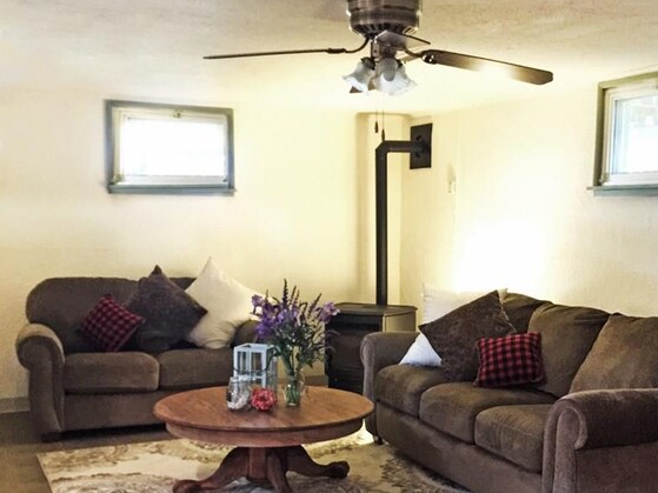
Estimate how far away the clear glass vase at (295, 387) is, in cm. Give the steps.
Edge pixels: (296, 372), (294, 407)
Real span ≈ 17.7 cm
Span in the image = sqrt((296 - 294)^2 + (407 - 372)^2) = 35 px
Focal length ≈ 810 px
Depth = focal length * real span / span in the image = 810 * 17.7 / 35 = 409.6 cm
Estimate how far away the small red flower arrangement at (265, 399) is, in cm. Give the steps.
Edge pixels: (250, 399), (277, 398)
Real span ≈ 13.0 cm
Span in the image = sqrt((277 - 250)^2 + (399 - 398)^2) = 27 px
Depth = focal length * real span / span in the image = 810 * 13.0 / 27 = 390.0 cm
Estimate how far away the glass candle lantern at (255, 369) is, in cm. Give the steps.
Edge pixels: (255, 343), (255, 385)
Real span ≈ 20.8 cm
Span in the image = 385 - 343 = 42 px
Depth = focal length * real span / span in the image = 810 * 20.8 / 42 = 401.1 cm
